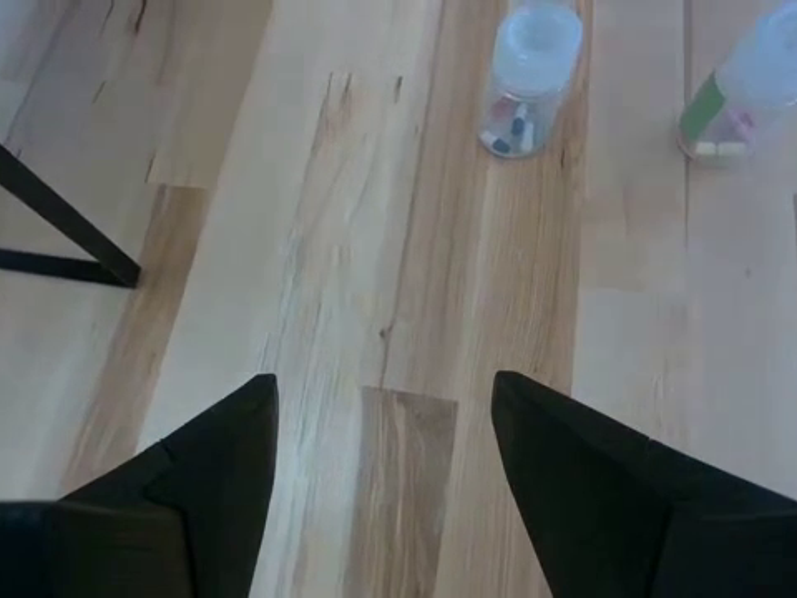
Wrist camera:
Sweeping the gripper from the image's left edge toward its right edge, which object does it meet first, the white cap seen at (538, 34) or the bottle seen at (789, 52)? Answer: the white cap
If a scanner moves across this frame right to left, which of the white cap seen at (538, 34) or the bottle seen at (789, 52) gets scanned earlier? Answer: the bottle
